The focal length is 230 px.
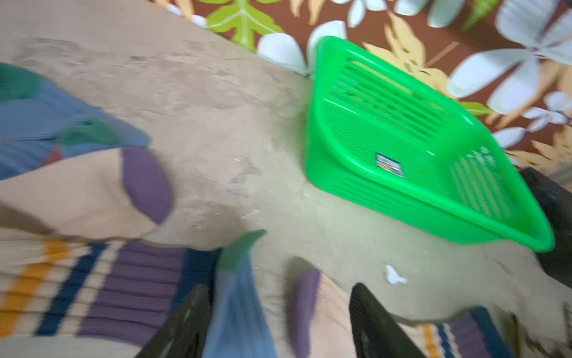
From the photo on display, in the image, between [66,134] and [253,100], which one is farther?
[253,100]

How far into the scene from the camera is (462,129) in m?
0.449

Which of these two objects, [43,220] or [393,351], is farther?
[43,220]

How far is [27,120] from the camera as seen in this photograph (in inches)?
8.07

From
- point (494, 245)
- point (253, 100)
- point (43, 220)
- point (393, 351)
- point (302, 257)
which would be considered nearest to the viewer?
point (393, 351)

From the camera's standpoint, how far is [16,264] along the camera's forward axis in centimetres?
14.5

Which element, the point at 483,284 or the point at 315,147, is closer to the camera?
the point at 315,147

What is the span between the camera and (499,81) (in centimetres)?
47.4

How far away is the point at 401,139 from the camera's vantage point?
0.475m

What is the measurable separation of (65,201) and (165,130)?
11.7cm

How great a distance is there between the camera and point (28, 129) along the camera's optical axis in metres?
0.200

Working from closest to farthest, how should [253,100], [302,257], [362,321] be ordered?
1. [362,321]
2. [302,257]
3. [253,100]

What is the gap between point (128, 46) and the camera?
1.010 feet

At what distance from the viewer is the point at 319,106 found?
24.9 centimetres

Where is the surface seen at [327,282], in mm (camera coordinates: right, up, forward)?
(45, -104, 260)

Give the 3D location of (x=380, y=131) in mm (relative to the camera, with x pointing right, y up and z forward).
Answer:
(184, 88, 458)

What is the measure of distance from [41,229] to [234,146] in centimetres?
18.6

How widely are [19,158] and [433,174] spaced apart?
561 millimetres

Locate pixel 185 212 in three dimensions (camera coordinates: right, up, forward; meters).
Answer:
(-0.100, -0.031, 0.233)

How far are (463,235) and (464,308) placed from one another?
9.0 cm

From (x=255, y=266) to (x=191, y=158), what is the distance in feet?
0.431

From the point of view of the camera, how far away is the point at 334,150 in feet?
0.743

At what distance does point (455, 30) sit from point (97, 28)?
22.50 inches
